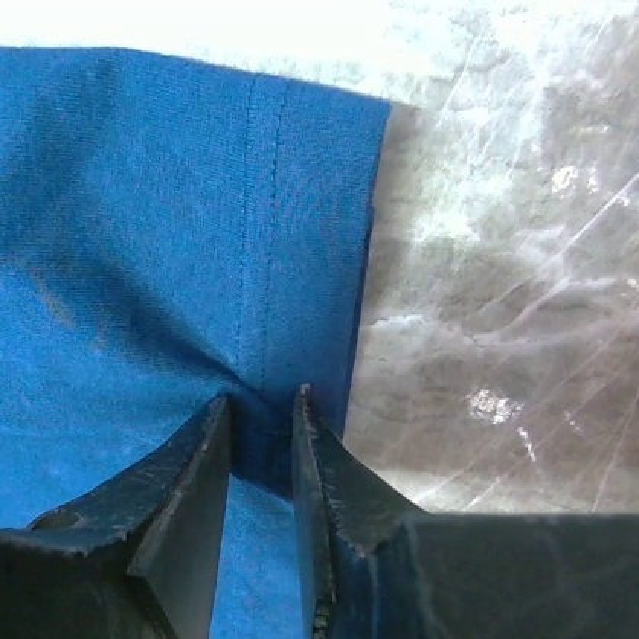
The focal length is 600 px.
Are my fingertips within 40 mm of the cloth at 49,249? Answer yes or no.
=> no
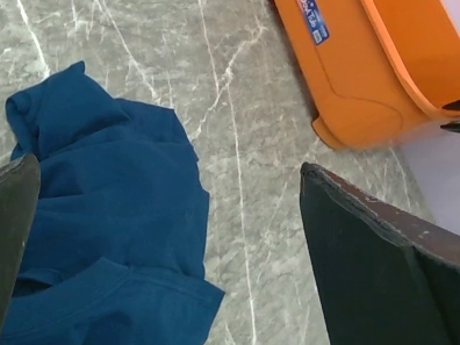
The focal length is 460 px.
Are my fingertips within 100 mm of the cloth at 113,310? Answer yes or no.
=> no
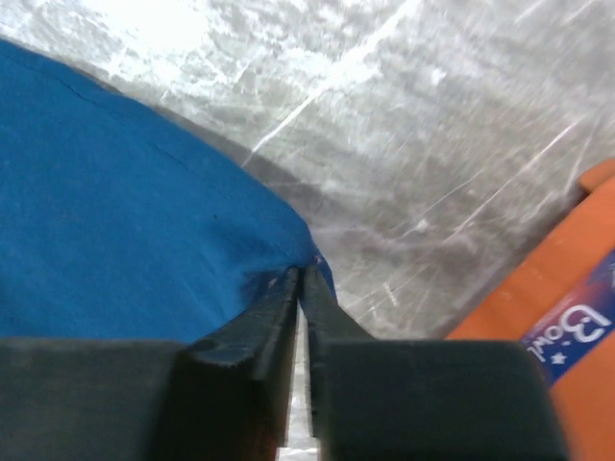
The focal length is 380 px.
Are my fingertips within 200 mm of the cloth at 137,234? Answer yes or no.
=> yes
